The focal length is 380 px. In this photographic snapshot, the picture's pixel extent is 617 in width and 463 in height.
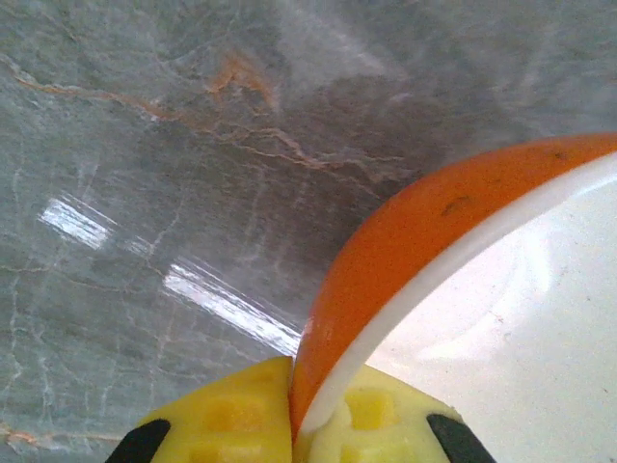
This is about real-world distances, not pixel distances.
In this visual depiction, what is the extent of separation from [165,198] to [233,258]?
28mm

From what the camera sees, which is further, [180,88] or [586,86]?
[586,86]

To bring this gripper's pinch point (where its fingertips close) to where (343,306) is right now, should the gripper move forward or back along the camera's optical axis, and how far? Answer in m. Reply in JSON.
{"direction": "back", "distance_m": 0.026}

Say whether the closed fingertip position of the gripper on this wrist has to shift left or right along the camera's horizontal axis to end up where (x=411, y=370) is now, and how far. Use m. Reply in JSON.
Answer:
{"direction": "right", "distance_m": 0.033}

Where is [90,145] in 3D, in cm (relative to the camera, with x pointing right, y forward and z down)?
(-5.7, 10.1, -2.3)

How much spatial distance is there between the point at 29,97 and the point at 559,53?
0.491ft

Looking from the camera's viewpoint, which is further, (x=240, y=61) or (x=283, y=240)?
(x=283, y=240)

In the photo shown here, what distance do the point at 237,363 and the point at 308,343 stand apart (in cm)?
7.9

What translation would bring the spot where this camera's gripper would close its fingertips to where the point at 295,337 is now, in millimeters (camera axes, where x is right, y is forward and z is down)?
(-4, 48, 4)

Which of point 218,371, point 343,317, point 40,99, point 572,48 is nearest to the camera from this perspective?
point 343,317

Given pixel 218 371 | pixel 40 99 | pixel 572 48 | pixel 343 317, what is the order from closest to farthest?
pixel 343 317, pixel 40 99, pixel 572 48, pixel 218 371

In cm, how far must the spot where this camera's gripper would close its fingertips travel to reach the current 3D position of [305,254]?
4.4

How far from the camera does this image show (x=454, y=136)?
12.0 cm

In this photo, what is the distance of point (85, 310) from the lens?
0.398ft

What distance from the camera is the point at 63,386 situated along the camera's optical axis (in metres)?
0.132

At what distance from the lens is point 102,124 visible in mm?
99

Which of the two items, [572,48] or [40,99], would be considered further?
[572,48]

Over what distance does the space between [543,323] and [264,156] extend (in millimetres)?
102

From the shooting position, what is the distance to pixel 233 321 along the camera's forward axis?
0.134 m

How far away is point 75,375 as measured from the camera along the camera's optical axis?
5.16 inches

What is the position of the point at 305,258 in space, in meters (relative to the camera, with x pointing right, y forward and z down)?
(0.000, 0.129, 0.009)

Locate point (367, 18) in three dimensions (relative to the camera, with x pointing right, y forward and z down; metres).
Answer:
(0.017, 0.101, -0.057)

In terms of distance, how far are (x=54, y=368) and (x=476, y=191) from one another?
5.59 inches

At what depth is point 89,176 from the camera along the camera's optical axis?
0.341ft

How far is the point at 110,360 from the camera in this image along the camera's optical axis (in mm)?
131

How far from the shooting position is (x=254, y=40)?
0.098 metres

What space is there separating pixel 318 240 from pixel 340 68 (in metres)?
0.053
